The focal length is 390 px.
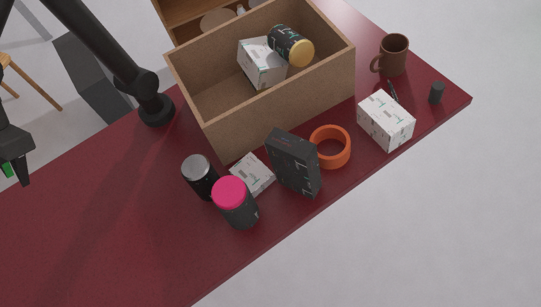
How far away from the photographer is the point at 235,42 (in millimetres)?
1021

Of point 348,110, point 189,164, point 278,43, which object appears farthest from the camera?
point 348,110

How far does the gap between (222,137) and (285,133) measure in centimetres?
17.9

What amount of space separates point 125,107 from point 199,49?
1.207 metres

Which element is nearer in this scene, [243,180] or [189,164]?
[189,164]

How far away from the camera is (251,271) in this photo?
67.73 inches

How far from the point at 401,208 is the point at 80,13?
1.464 meters

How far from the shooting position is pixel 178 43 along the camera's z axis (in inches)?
86.04

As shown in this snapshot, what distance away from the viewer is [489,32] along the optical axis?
6.998 feet

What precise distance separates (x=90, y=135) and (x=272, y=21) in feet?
5.378

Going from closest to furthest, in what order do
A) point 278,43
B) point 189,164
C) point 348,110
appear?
point 189,164 → point 278,43 → point 348,110

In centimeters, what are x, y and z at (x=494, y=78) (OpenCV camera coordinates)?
(113.3, -37.6, 198.6)

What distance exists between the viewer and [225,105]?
3.467ft

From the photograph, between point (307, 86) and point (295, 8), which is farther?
point (295, 8)

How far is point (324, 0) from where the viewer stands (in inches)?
47.09

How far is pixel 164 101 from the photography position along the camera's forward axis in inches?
41.71

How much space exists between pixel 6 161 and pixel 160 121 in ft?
1.193

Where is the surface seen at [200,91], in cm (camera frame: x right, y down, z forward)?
(-19.5, -17.2, 109.4)

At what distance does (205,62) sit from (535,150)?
1570 mm

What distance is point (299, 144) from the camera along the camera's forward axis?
2.440ft

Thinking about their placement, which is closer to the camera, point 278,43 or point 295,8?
point 278,43

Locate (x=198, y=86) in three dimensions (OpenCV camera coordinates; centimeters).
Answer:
(-19.7, -18.3, 107.6)

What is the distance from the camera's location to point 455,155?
71.66 inches
